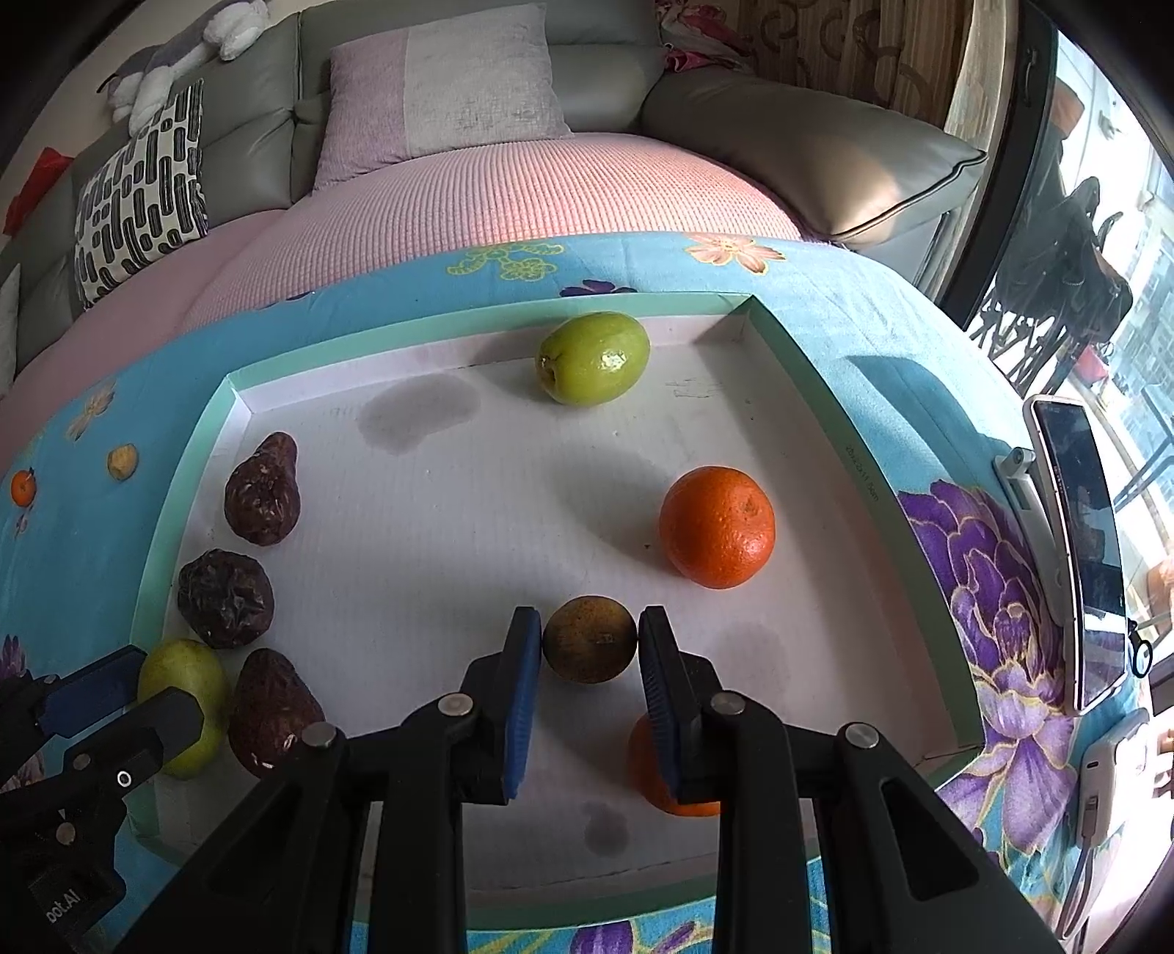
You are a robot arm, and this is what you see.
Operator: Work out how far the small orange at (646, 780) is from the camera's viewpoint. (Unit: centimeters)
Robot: 9.9 centimeters.
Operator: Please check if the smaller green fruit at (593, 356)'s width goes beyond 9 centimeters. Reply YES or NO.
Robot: NO.
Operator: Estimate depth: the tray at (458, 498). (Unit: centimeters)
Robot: 17.0 centimeters.
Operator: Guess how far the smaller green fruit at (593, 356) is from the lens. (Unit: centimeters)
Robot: 17.1 centimeters.
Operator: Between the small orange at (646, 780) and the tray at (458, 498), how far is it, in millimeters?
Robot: 121 millimeters.
